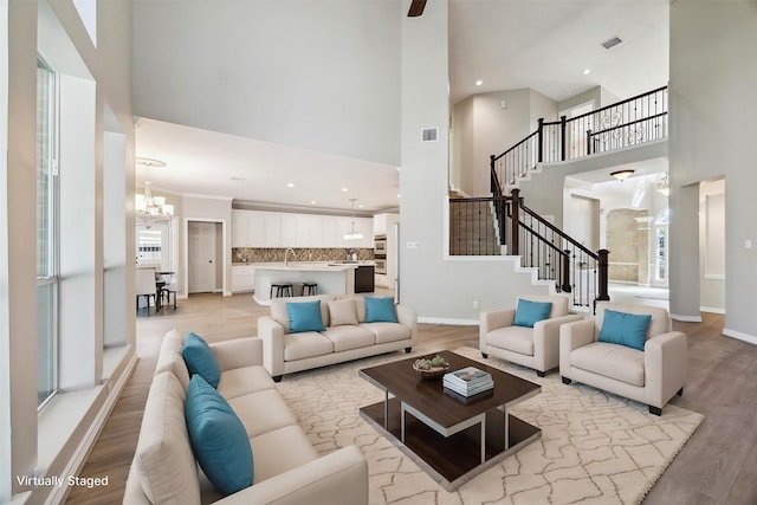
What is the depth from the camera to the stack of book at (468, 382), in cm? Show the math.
Edge pixels: (444, 389), (491, 375)
True size across the line of sight ≈ 32.4 cm
Size in pixels = sqrt((491 - 444)^2 + (389 - 375)^2) = 49 px
Focal length ≈ 340 px
Depth = focal length * true size / size in pixels = 340 * 32.4 / 49 = 224.8 cm
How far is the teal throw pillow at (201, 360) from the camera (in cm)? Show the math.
Edge pixels: (191, 332), (214, 388)
True size across the line of sight ≈ 39.7 cm
Size in pixels = sqrt((214 - 191)^2 + (388 - 332)^2) = 61 px
Depth = focal length * true size / size in pixels = 340 * 39.7 / 61 = 221.3 cm
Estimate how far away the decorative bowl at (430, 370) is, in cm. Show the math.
Edge pixels: (412, 367), (449, 367)
True size across the line of sight ≈ 26.5 cm
Size in pixels = 449 - 412 = 37 px
Depth = focal length * true size / size in pixels = 340 * 26.5 / 37 = 243.5 cm
